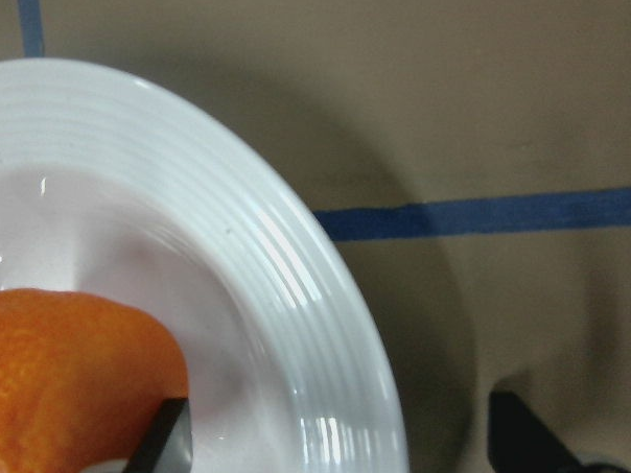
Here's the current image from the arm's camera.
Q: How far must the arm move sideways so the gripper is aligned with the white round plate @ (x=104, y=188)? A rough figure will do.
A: Centering the tool tip on the white round plate @ (x=104, y=188) calls for a sideways translation of 7cm left.
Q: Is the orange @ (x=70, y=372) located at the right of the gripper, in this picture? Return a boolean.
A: false
